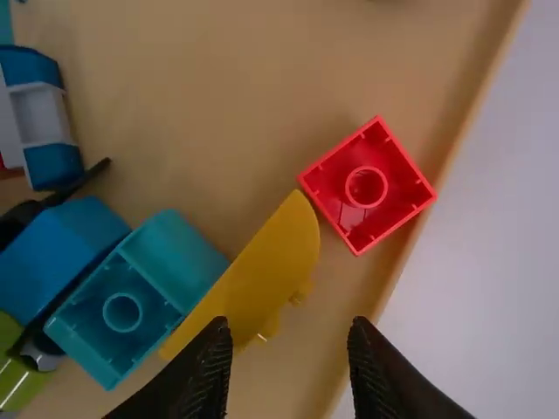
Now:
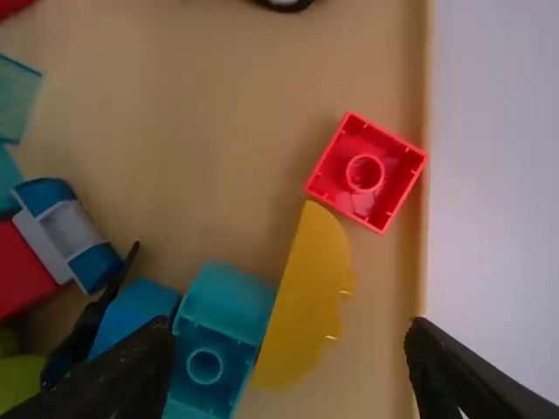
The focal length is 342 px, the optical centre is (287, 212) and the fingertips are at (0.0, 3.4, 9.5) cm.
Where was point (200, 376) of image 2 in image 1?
[114, 321]
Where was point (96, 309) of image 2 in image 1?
[32, 208]
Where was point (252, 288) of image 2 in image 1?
[202, 255]
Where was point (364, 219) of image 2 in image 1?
[345, 233]
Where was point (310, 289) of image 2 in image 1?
[258, 280]
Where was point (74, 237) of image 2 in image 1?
[42, 126]
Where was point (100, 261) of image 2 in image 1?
[60, 162]
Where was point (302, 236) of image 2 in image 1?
[274, 222]
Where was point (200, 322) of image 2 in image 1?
[135, 266]
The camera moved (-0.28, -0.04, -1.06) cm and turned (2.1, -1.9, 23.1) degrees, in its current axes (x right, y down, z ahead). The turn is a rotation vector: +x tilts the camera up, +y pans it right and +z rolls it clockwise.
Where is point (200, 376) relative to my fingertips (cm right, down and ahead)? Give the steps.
Match in image 1: (114, 321)
Lens distortion: small
Without the rotation = (114, 321) rotated by (-2.1, 1.9, -23.1) degrees = (184, 390)
Disparity in x = 184 - 200 = -16 px
Pixels from centre = 184 - 287 = -103 px
Depth = (focal length × move right - pixels from centre × move ahead) / disparity = (342 × (-0.28) - (-103) × (-1.06)) / (-16) = (-95.76 - 109.18) / (-16) = -204.94 / (-16) = 12.8 cm
Right of the camera = (x - centre x) × depth / focal length = (200 - 287) × 12.8 / 342 = -3.3 cm
Down from the camera = (y - centre y) × depth / focal length = (376 - 212) × 12.8 / 342 = 6.1 cm
Offset = (right, down, depth) - fingertips = (-3.3, 6.1, 12.8) - (0.0, 3.4, 9.5) = (-3.3, 2.7, 3.3) cm
Between the fingers? no
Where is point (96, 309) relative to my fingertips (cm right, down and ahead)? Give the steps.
Match in image 1: (32, 208)
Lens distortion: small
Without the rotation = (32, 208) rotated by (-2.1, 1.9, -23.1) degrees = (68, 317)
Disparity in x = 68 - 96 = -28 px
Pixels from centre = 68 - 287 = -219 px
Depth = (focal length × move right - pixels from centre × move ahead) / disparity = (342 × (-0.28) - (-219) × (-1.06)) / (-28) = (-95.76 - 232.14) / (-28) = -327.9 / (-28) = 11.7 cm
Right of the camera = (x - centre x) × depth / focal length = (96 - 287) × 11.7 / 342 = -6.5 cm
Down from the camera = (y - centre y) × depth / focal length = (309 - 212) × 11.7 / 342 = 3.3 cm
Offset = (right, down, depth) - fingertips = (-6.5, 3.3, 11.7) - (0.0, 3.4, 9.5) = (-6.5, -0.1, 2.2) cm
Between the fingers? no
